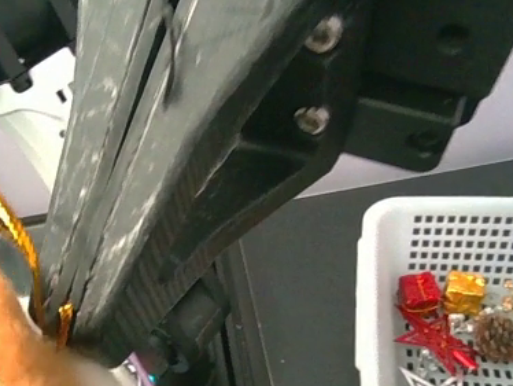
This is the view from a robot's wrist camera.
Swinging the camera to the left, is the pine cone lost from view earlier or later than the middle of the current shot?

Earlier

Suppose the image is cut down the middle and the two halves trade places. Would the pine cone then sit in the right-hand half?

No

